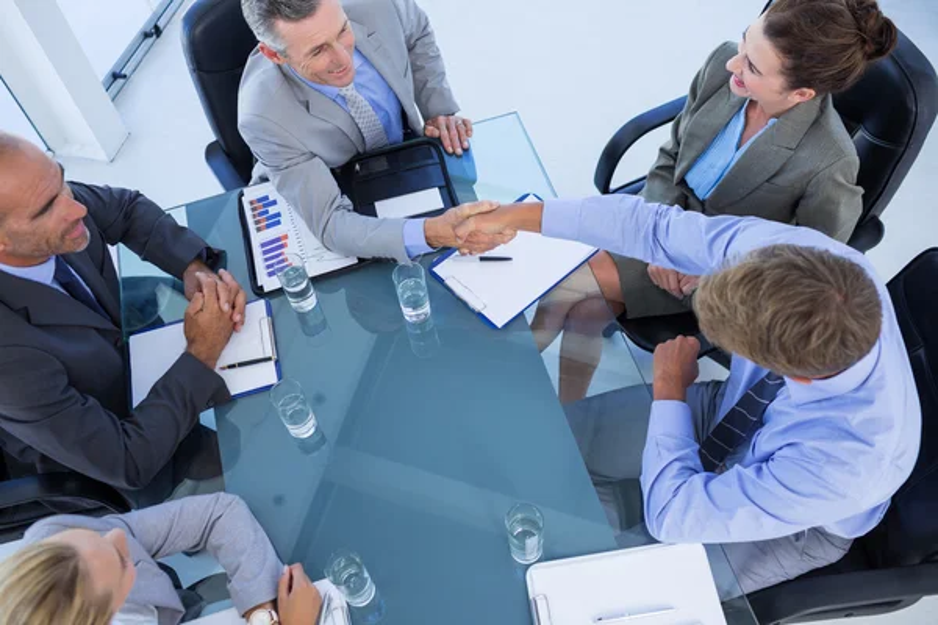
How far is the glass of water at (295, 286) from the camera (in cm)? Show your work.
Edge pixels: (284, 254), (307, 312)
Physical size across the view ≈ 15.3 cm
Size in pixels = √((307 - 284)² + (312 - 254)²) = 62 px
Focal length ≈ 690 px
Depth = focal length × physical size / size in pixels = 690 × 15.3 / 62 = 170.3 cm
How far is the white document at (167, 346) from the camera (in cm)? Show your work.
Edge pixels: (130, 380), (275, 340)
Physical size across the view ≈ 36.0 cm
Size in pixels = √((275 - 130)² + (380 - 340)²) = 150 px
Depth = focal length × physical size / size in pixels = 690 × 36.0 / 150 = 165.6 cm
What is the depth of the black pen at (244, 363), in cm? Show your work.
Edge pixels: (219, 368), (276, 357)
Physical size across the view ≈ 13.5 cm
Size in pixels = √((276 - 219)² + (368 - 357)²) = 58 px
Depth = focal length × physical size / size in pixels = 690 × 13.5 / 58 = 160.6 cm
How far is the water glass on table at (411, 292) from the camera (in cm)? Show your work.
Edge pixels: (406, 263), (416, 323)
Physical size across the view ≈ 14.6 cm
Size in pixels = √((416 - 406)² + (323 - 263)²) = 61 px
Depth = focal length × physical size / size in pixels = 690 × 14.6 / 61 = 165.1 cm
